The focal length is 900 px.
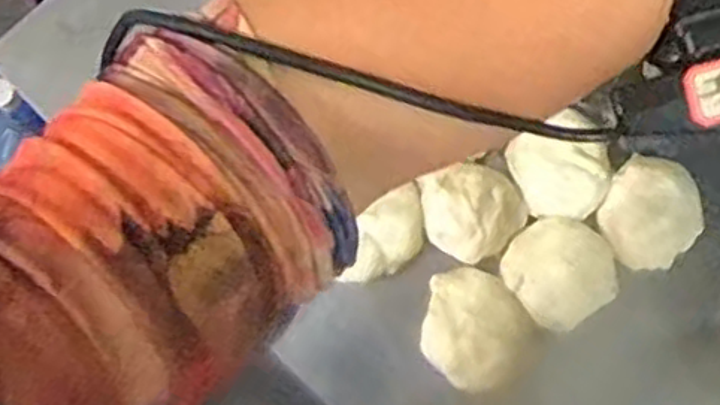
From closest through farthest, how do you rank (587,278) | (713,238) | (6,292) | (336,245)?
1. (6,292)
2. (336,245)
3. (587,278)
4. (713,238)

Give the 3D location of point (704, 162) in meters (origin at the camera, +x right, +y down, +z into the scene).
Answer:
(0.250, -0.029, 0.649)

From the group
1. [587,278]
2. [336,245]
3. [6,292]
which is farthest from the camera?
[587,278]

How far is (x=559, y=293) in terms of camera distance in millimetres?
606

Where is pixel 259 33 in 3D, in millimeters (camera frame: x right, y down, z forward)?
(-32, -54, 288)

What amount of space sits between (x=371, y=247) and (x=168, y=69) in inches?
13.97

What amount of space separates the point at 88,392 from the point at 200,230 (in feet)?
0.174

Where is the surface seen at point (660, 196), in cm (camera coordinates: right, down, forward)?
(20.2, -0.4, 60.2)

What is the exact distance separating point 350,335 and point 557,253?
0.156 metres

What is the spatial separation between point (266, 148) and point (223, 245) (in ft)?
0.105

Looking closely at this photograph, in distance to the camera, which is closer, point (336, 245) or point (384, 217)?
point (336, 245)

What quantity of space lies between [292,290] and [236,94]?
0.069 metres

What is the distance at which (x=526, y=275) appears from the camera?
61.3 cm

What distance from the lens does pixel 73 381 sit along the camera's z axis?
0.787 ft

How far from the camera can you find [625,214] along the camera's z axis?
0.615 metres

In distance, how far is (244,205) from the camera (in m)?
0.269

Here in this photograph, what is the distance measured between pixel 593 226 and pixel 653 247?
1.78 inches

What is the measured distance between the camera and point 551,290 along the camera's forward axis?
60.7 centimetres

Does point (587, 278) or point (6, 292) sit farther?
point (587, 278)

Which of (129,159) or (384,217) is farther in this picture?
(384,217)

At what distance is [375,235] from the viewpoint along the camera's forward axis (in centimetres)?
61.9

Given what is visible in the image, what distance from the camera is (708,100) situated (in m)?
0.290

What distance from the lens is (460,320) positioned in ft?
1.960
